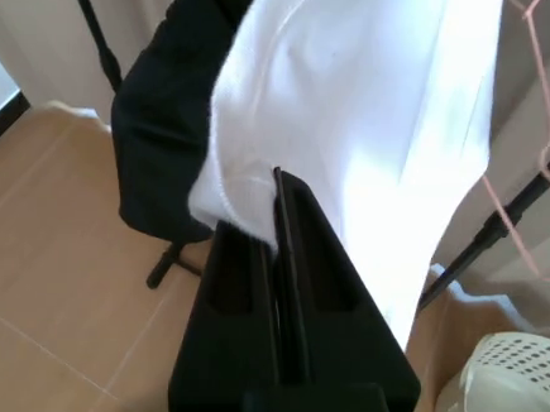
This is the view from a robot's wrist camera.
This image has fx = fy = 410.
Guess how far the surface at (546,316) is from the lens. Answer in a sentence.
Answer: It's roughly 1.28 metres from the lens.
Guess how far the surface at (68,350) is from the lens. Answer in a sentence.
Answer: It's roughly 1.27 metres from the lens.
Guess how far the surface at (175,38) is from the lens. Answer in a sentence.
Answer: It's roughly 0.47 metres from the lens.
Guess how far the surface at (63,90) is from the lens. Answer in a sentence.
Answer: It's roughly 1.58 metres from the lens.
